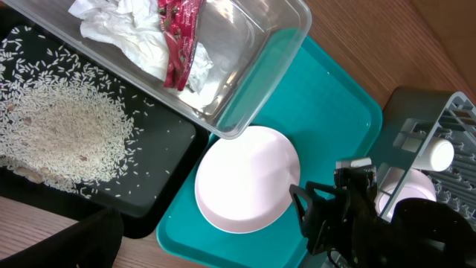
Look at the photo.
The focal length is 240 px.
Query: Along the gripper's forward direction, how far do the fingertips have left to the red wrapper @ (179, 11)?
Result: 0.248 metres
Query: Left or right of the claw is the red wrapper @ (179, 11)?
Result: left
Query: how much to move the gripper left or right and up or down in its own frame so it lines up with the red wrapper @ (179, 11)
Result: left 0.070 metres, up 0.078 metres
